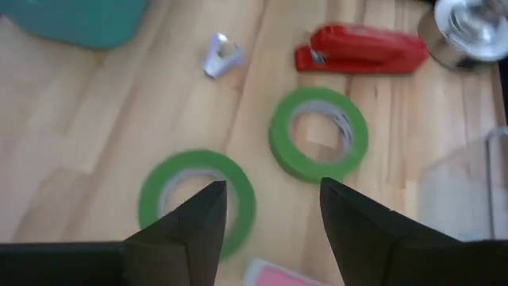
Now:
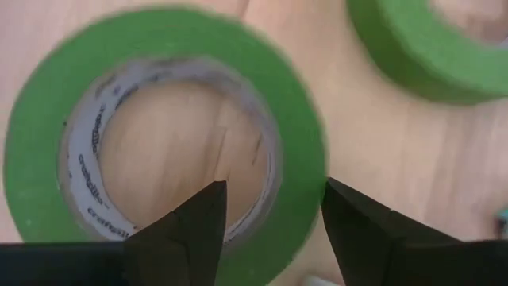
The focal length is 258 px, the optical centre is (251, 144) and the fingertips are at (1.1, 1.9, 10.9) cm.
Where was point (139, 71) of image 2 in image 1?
[184, 173]
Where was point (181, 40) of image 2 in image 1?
[201, 162]
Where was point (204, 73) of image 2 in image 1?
[208, 172]
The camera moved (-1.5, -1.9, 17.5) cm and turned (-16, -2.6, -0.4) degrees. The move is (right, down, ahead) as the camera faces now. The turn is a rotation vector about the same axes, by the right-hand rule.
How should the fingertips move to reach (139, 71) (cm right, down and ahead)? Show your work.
Match in image 1: (184, 173)
Lens distortion: small
With the camera's turn undone = (184, 173) rotated by (16, 2.6, 0.4) degrees = (196, 100)
Disparity in x = 196 - 139 = 57 px
Pixels from centre = 196 - 251 = -55 px
Depth = (focal length * move right - pixels from centre * move ahead) / disparity = (258 * (-1.5) - (-55) * 17.5) / 57 = (-387 - (-962.5)) / 57 = 575.5 / 57 = 10.1 cm
Right of the camera = (x - centre x) * depth / focal length = (139 - 251) * 10.1 / 258 = -4.4 cm
Down from the camera = (y - centre y) * depth / focal length = (71 - 144) * 10.1 / 258 = -2.9 cm
Offset = (right, down, depth) - fingertips = (-4.4, -2.9, 10.1) - (1.1, 1.9, 10.9) = (-5.5, -4.8, -0.8) cm
Between the fingers? no
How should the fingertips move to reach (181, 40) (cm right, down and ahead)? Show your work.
Match in image 1: (201, 162)
Lens distortion: small
With the camera's turn undone = (201, 162) rotated by (16, 2.6, 0.4) degrees = (212, 89)
Disparity in y = 89 - 40 = 49 px
Pixels from centre = 89 - 144 = -55 px
Depth = (focal length * move down - pixels from centre * move ahead) / disparity = (258 * (-1.9) - (-55) * 17.5) / 49 = (-490.2 - (-962.5)) / 49 = 472.3 / 49 = 9.6 cm
Right of the camera = (x - centre x) * depth / focal length = (181 - 251) * 9.6 / 258 = -2.6 cm
Down from the camera = (y - centre y) * depth / focal length = (40 - 144) * 9.6 / 258 = -3.9 cm
Offset = (right, down, depth) - fingertips = (-2.6, -3.9, 9.6) - (1.1, 1.9, 10.9) = (-3.7, -5.8, -1.3) cm
Between the fingers? no
